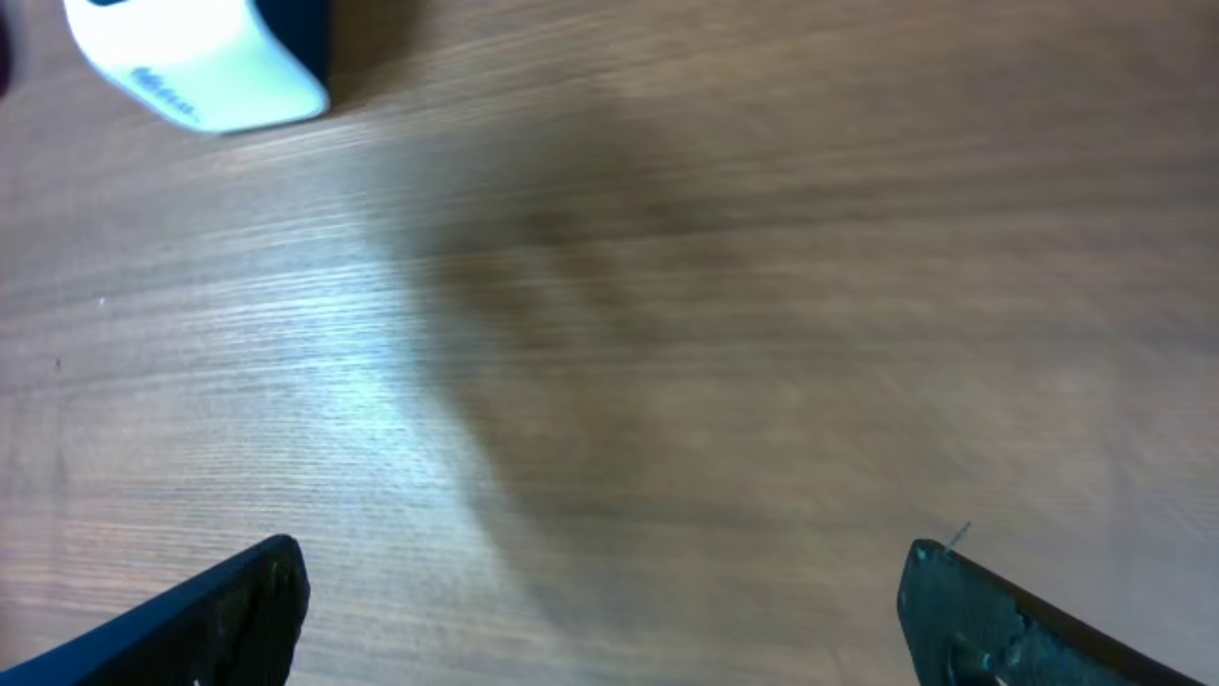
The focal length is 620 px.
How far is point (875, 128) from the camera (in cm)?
20.4
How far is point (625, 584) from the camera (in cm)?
21.2
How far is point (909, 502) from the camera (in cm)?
18.8
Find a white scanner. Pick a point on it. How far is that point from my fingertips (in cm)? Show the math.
Where the fingertips would meet: at (602, 568), depth ≈ 9.5 cm
White scanner: at (221, 60), depth ≈ 23.9 cm
Forward = object depth − fingertip depth = 23.9 − 9.5 = 14.4 cm
Right of the fingertips ≈ -14.9 cm
Down from the fingertips ≈ -14.5 cm
Straight-line distance = √(forward² + right² + down²) = √(14.4² + (-14.9)² + (-14.5)²) = 25.3 cm
